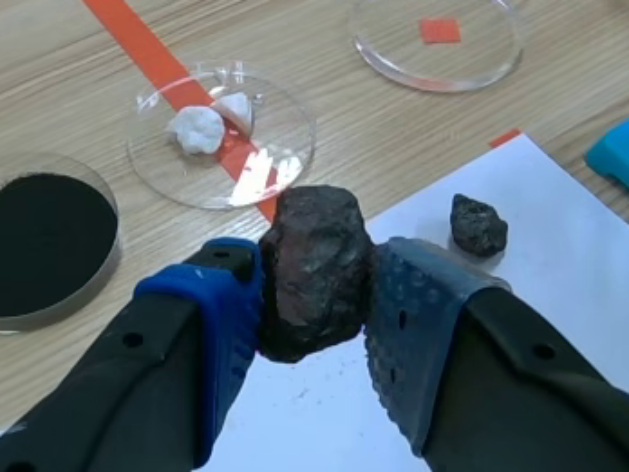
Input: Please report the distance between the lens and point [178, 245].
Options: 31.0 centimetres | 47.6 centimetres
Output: 31.0 centimetres
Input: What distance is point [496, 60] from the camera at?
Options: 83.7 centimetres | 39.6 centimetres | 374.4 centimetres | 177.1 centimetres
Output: 39.6 centimetres
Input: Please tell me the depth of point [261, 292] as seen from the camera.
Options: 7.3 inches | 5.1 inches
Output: 5.1 inches
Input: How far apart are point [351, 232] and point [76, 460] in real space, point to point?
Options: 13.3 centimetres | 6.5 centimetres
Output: 6.5 centimetres
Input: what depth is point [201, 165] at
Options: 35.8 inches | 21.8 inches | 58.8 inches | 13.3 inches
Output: 13.3 inches
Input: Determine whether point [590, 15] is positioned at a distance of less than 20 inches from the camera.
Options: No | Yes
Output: Yes
